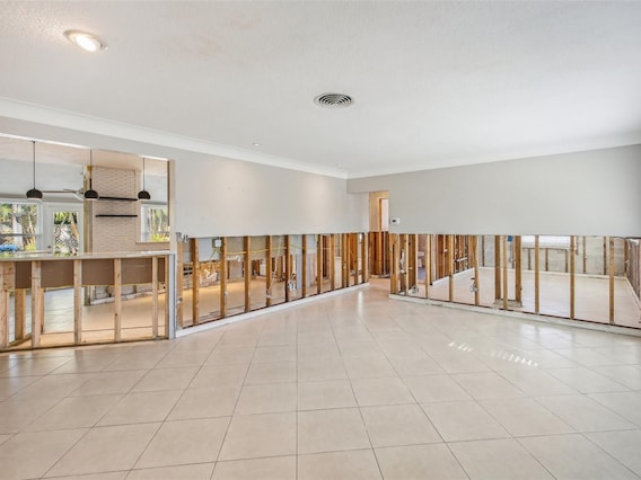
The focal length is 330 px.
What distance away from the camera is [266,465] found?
2047mm

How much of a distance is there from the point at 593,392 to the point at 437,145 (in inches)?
143

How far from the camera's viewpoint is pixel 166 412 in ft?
8.84

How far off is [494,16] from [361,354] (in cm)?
333

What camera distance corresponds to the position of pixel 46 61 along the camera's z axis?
101 inches

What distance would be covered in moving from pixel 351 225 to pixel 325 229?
899 millimetres

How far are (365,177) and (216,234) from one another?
11.9 ft

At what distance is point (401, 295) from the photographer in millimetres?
6816

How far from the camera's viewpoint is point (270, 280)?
6.00 meters

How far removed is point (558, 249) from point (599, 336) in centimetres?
662

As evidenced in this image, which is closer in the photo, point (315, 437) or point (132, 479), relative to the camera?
point (132, 479)

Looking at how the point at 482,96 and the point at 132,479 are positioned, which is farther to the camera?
the point at 482,96

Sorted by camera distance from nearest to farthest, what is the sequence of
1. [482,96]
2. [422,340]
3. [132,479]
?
[132,479] → [482,96] → [422,340]

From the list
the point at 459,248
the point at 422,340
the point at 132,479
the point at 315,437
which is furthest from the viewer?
the point at 459,248

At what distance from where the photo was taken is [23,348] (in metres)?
4.24

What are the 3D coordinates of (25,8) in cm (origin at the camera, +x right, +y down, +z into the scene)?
(-169, -133, 196)

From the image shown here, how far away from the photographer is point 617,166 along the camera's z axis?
4457 millimetres

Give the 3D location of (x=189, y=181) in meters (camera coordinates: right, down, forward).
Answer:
(-1.89, -0.84, 4.84)

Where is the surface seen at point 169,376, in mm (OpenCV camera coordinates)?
(-1515, 1385, 3384)

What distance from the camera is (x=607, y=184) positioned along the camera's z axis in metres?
4.54

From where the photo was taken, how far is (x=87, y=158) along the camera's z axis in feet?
21.8

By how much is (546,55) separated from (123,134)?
14.8ft

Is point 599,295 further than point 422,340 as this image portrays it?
Yes
